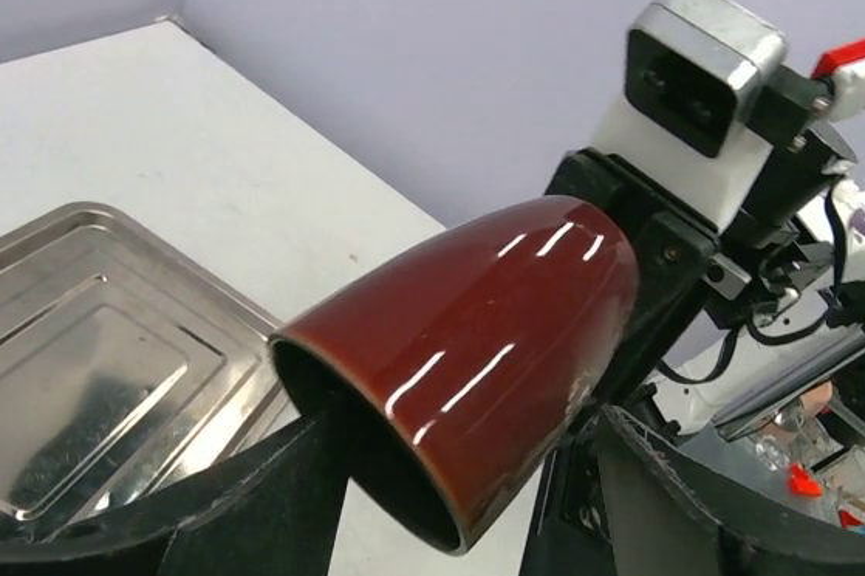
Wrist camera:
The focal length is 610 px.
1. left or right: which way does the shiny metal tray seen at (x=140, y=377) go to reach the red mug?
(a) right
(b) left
a
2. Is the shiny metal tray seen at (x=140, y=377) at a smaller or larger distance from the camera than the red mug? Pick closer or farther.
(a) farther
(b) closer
a
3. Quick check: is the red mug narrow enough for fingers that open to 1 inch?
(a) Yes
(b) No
b
